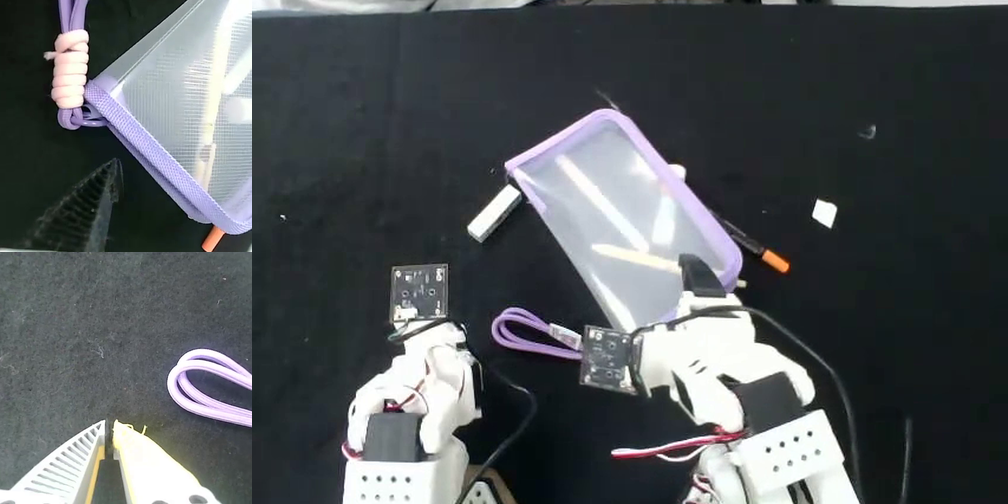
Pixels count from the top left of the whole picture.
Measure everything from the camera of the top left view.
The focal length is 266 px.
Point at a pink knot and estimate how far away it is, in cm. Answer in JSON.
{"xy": [70, 59], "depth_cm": 13.3}
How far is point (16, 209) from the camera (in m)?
0.15
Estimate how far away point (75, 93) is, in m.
0.14
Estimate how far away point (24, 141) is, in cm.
14.1
